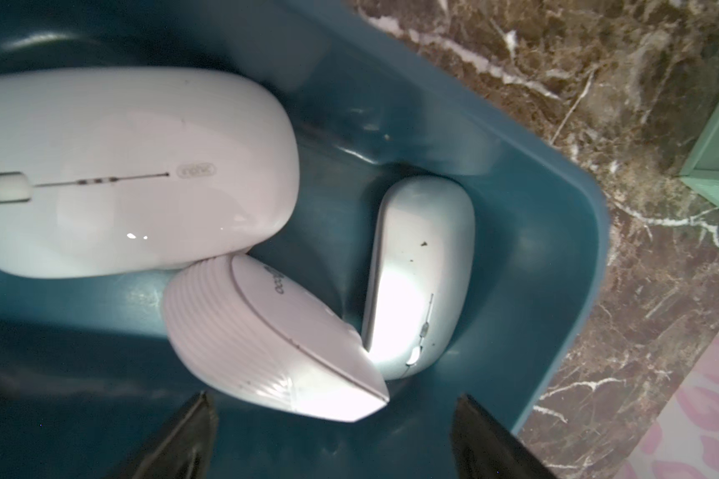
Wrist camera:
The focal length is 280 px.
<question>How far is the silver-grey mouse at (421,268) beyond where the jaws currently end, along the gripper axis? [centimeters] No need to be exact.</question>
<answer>About 5 cm</answer>
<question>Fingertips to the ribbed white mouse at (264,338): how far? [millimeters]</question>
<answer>About 33 mm</answer>
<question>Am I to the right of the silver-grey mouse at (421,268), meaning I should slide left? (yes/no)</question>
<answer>No</answer>
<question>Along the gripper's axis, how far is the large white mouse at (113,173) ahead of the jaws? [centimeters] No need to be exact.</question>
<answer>About 2 cm</answer>
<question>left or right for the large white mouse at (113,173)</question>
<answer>Left</answer>
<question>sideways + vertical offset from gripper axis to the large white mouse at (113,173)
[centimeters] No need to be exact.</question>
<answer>6 cm to the left, 7 cm up</answer>
